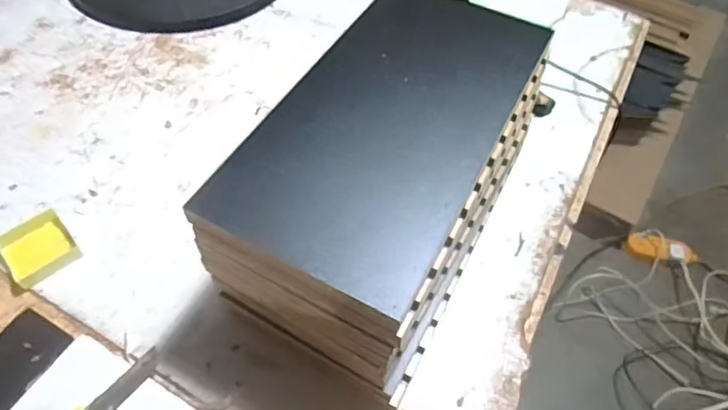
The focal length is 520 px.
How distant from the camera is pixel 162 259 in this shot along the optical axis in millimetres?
555

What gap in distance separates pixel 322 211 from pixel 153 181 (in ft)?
1.006

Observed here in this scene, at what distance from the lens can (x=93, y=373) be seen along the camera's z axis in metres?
0.484

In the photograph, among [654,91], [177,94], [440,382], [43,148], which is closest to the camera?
[440,382]

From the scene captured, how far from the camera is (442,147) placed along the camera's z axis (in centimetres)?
44.1

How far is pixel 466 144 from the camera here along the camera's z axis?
441mm

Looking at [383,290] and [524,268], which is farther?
[524,268]

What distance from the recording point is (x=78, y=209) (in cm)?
58.8

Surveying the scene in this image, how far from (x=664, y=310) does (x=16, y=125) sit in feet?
4.877

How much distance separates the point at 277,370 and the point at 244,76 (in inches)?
16.24

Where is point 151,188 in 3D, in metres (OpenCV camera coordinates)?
(-0.250, -0.019, 0.612)

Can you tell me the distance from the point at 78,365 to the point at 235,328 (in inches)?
5.71

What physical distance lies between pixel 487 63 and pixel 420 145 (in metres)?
0.128

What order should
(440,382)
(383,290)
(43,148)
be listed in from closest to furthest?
1. (383,290)
2. (440,382)
3. (43,148)

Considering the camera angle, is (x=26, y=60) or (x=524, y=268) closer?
(x=524, y=268)

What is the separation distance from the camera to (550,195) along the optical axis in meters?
0.626

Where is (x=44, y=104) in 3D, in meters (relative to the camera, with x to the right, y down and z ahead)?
(-0.415, -0.130, 0.672)

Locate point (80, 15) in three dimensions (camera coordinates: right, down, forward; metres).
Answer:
(-0.426, -0.285, 0.779)

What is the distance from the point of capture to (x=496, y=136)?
0.443m

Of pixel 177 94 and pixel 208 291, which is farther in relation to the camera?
pixel 177 94

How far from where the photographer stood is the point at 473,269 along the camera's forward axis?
0.565m

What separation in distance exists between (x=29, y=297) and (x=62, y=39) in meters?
0.412

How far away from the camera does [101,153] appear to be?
0.634 m
